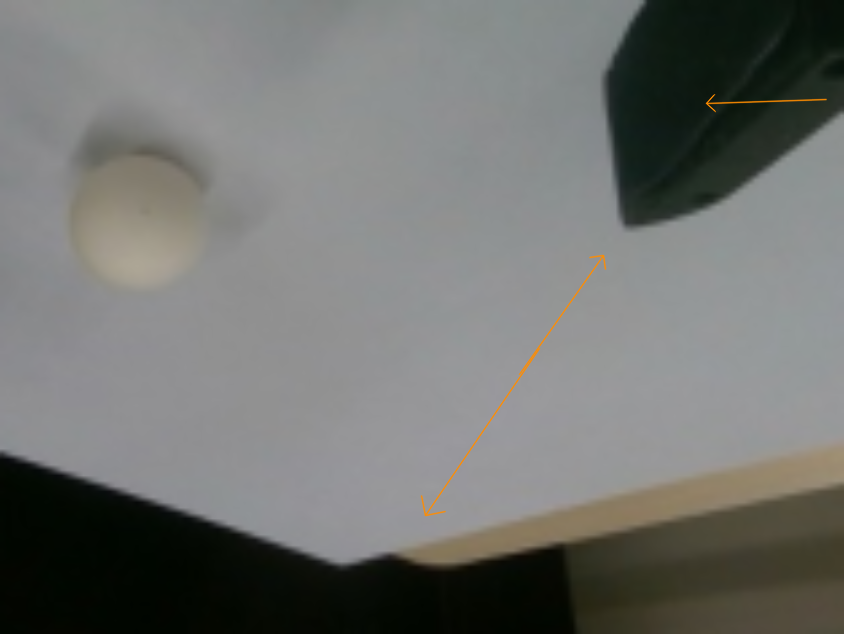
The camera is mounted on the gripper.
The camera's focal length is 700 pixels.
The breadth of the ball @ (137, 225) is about 3.9 centimetres.
